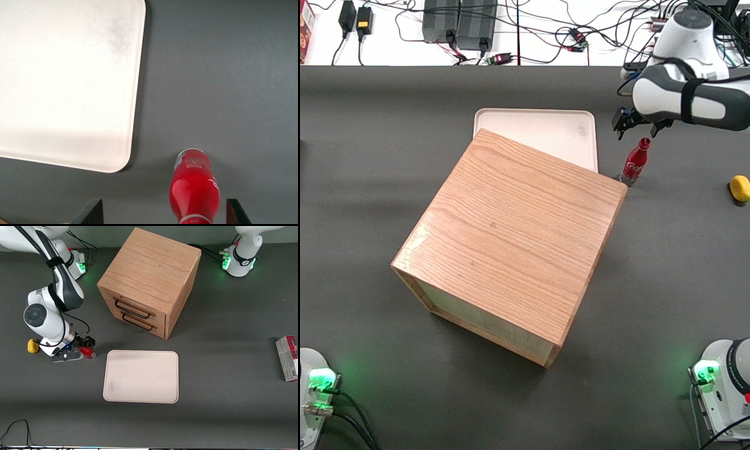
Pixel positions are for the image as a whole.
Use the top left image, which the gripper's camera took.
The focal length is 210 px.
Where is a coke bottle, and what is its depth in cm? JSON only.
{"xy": [193, 209], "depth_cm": 16.5}
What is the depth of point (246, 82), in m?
0.30
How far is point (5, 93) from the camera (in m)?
0.32
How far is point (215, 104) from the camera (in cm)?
30.8
